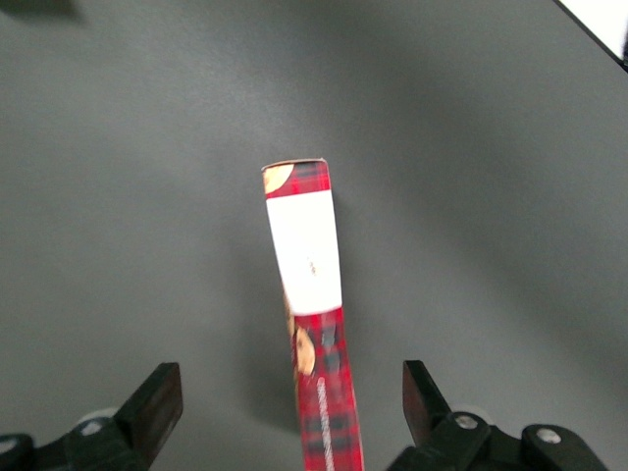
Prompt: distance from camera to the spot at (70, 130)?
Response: 29.8cm

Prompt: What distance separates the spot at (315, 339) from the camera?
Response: 23.5cm

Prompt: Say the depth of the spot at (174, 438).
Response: 33.9cm

